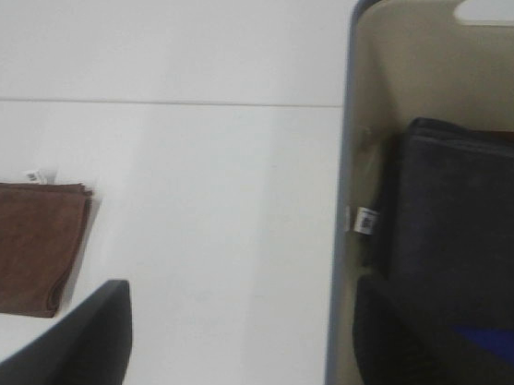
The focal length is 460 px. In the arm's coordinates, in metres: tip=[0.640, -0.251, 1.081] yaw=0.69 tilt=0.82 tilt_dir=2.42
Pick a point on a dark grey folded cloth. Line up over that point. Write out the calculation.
Dark grey folded cloth: pixel (461, 217)
Where the gripper would land: (292, 384)
Gap right in the image ≈ 0.164 m
Gap up in the image ≈ 0.139 m
Image right, in the arm's axes = (cos(yaw), sin(yaw)) = (cos(0.69), sin(0.69)) = (0.771, 0.637)
Image up, in the arm's axes = (-sin(yaw), cos(yaw)) = (-0.637, 0.771)
Move = gap right × image right + gap up × image up = 0.164 × (0.771, 0.637) + 0.139 × (-0.637, 0.771) = (0.038, 0.212) m
Goal = tip + move = (0.640, -0.251) + (0.038, 0.212) = (0.678, -0.039) m
Distance to move = √(0.038² + 0.212²) = 0.215 m
Lined up before moving (within 0.02 m)? 0.215 ≥ 0.02, so no
